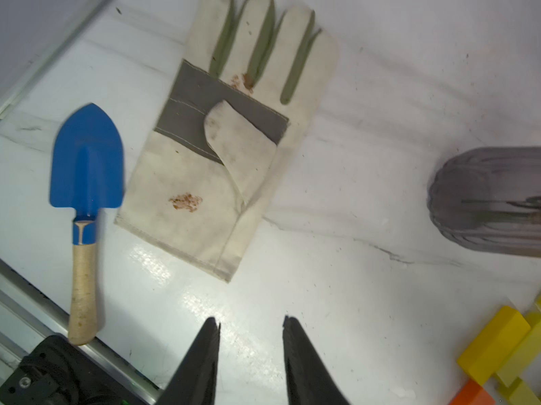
**Question:** Estimate the physical length of the yellow block from the picture. Measure in millimeters. Digits only.
**Answer:** 94

**Question:** Hey, which is nearer the camera, the yellow block or the blue trowel?
**Answer:** blue trowel

**Question:** Along the viewing direction, how far away is the work glove, in millimeters? Digits only.
**Answer:** 223

**Question:** How far is the work glove located at (226, 158) located from the yellow block located at (498, 345), in millimeters? Digits only.
**Answer:** 380

